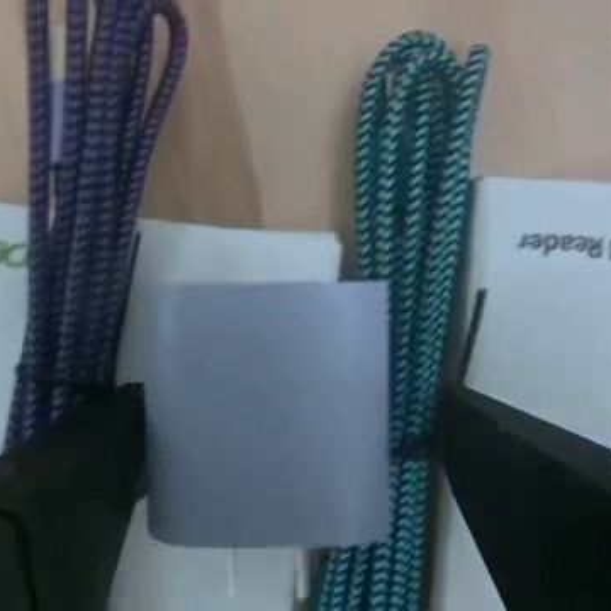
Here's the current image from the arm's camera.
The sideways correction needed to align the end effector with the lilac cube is 6 millimeters to the left.
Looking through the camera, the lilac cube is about 94 millimeters away.
